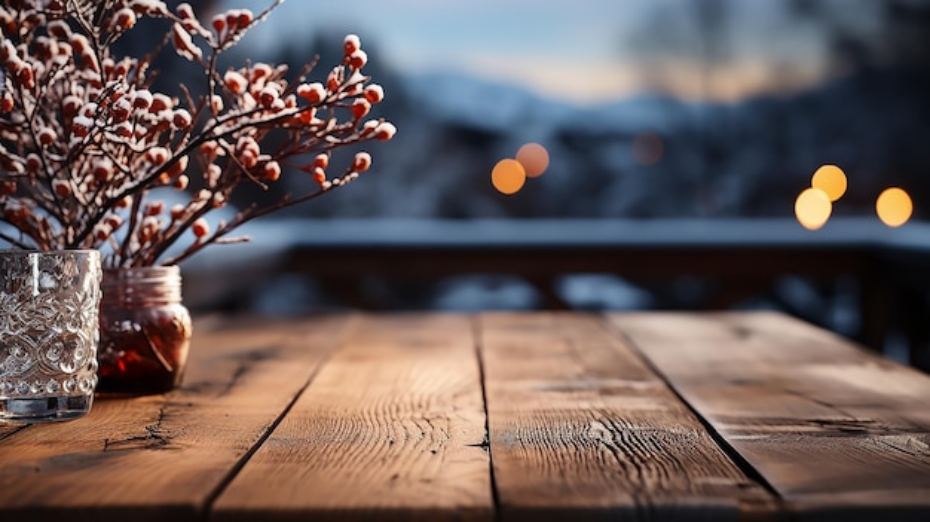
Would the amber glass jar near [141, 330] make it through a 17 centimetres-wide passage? Yes.
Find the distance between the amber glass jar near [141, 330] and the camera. 139.5 centimetres.
